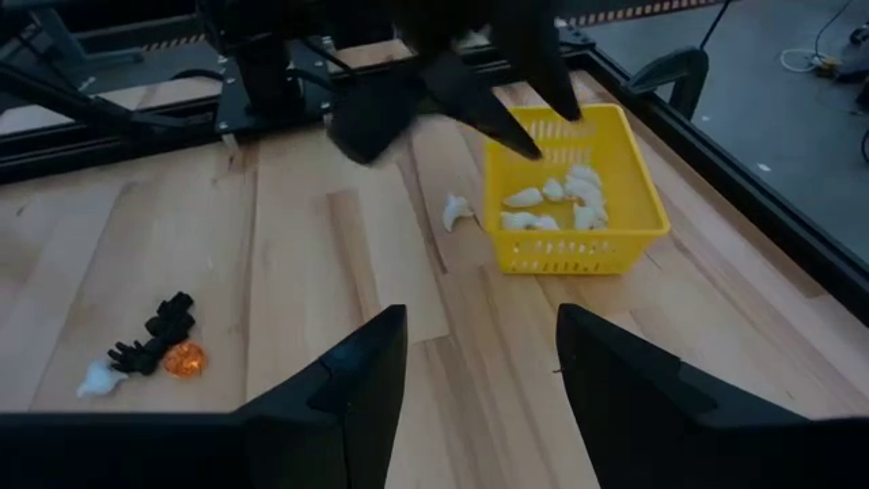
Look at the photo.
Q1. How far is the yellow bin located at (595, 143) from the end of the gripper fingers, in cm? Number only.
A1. 31.5

